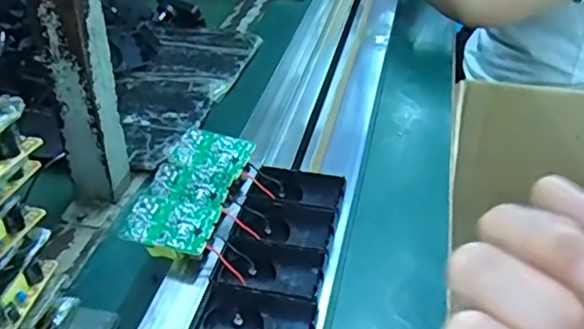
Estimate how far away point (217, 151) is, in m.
0.475
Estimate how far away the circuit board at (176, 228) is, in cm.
41.8
